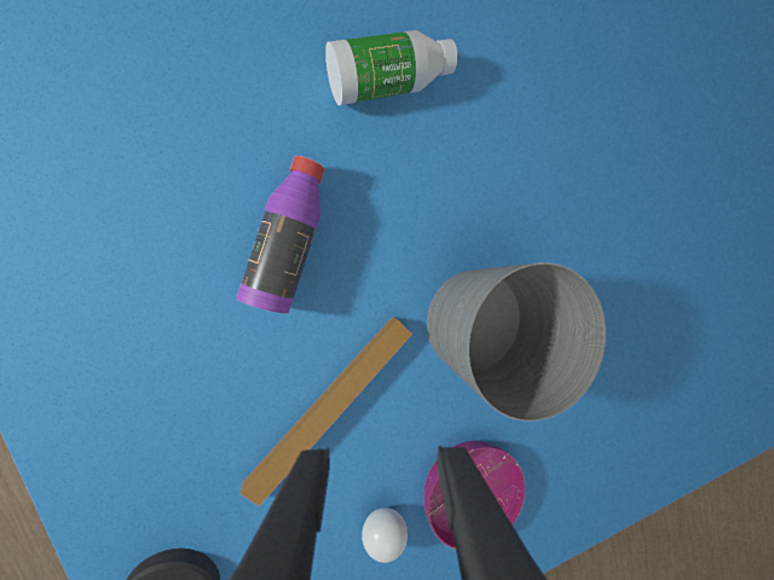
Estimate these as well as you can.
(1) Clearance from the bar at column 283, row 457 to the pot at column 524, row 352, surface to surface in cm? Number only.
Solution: 2.2
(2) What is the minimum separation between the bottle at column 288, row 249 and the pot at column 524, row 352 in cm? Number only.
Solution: 14.4
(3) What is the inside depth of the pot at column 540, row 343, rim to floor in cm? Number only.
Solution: 11.4
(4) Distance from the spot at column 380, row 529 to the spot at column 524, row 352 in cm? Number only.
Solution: 24.7
